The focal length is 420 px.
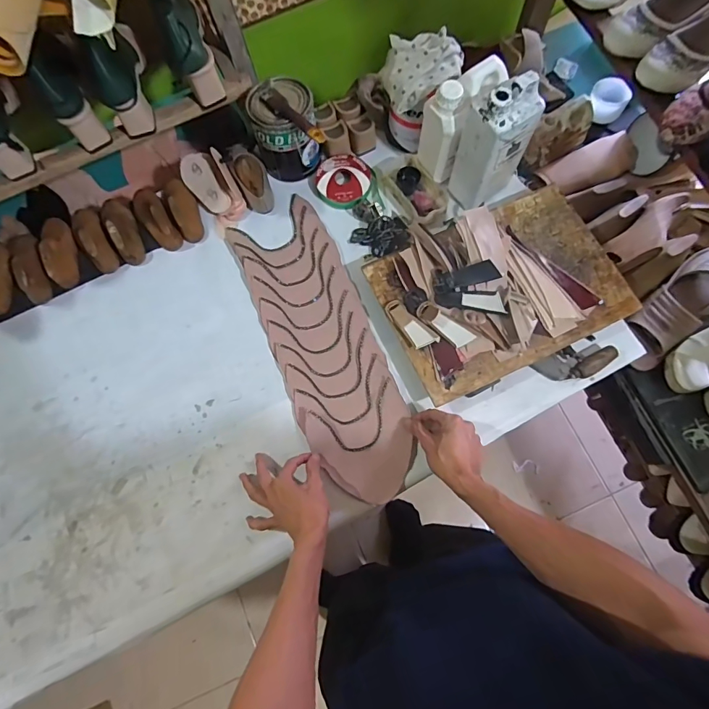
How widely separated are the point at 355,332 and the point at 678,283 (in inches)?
25.77

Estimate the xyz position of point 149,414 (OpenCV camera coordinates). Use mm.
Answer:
(-339, 101, 690)

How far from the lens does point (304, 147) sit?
2.457 feet

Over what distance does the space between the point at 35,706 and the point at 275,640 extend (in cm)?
166.5

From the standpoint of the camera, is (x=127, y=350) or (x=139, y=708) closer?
(x=127, y=350)

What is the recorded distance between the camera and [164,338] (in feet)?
2.359

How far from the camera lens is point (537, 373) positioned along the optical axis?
0.683 meters

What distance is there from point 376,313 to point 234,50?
0.522 m

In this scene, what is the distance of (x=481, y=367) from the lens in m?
0.644

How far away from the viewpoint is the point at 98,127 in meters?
0.695

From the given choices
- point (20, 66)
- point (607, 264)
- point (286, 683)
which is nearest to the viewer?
point (286, 683)

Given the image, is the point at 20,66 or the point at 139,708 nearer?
the point at 20,66

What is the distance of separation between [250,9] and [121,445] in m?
0.973

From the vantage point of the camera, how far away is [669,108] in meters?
0.656

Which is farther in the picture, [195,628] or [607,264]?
[195,628]

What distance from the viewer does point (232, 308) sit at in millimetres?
726

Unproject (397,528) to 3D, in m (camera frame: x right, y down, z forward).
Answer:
(0.142, 0.570, 1.345)

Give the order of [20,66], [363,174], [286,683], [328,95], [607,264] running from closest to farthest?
1. [286,683]
2. [20,66]
3. [607,264]
4. [363,174]
5. [328,95]

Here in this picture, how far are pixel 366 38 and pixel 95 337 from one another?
101.7cm

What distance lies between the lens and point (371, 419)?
667mm

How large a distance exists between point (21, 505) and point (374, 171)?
2.678ft

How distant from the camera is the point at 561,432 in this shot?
1416 millimetres

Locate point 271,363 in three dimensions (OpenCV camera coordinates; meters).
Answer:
(-0.139, 0.016, 0.699)
